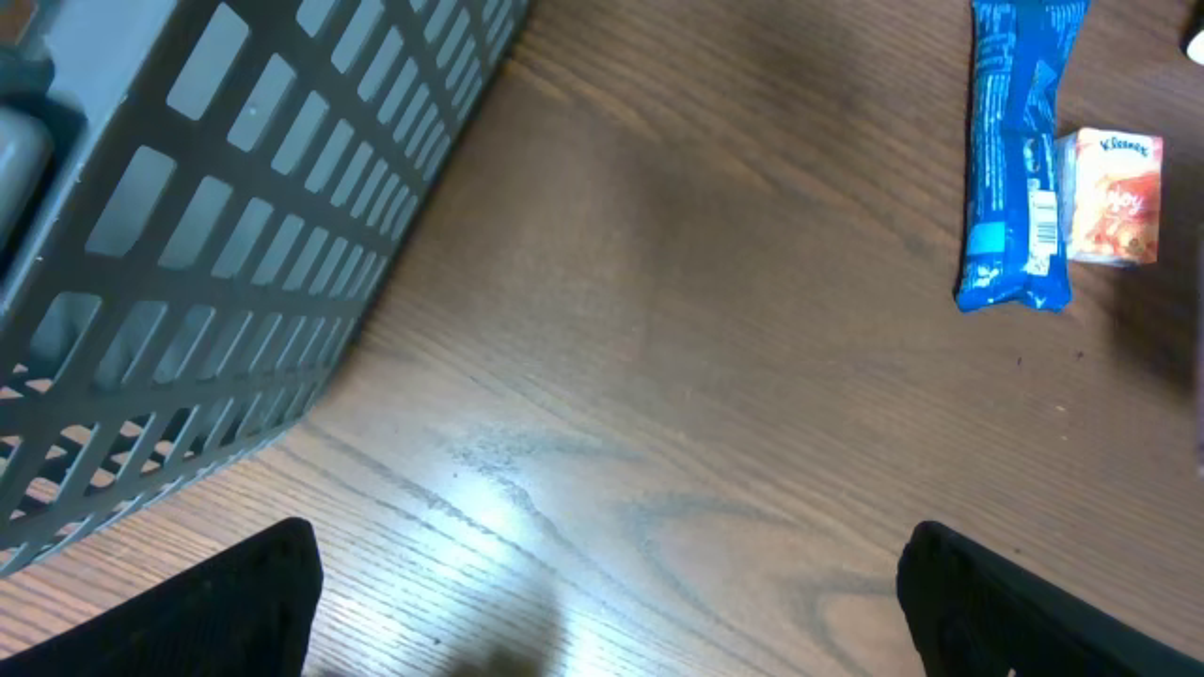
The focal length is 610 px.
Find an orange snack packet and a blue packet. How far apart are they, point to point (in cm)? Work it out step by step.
Orange snack packet: at (1110, 158), depth ≈ 35.1 cm
Blue packet: at (1026, 29), depth ≈ 35.7 cm
Offset in the image plane ≈ 9.1 cm
Depth offset = 35.7 - 35.1 = 0.6 cm
Straight-line distance = sqrt(offset in the image plane^2 + depth offset^2) = sqrt(9.1^2 + 0.6^2) = 9.1 cm
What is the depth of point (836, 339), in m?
0.372
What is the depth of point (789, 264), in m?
0.372
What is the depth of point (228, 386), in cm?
22.8
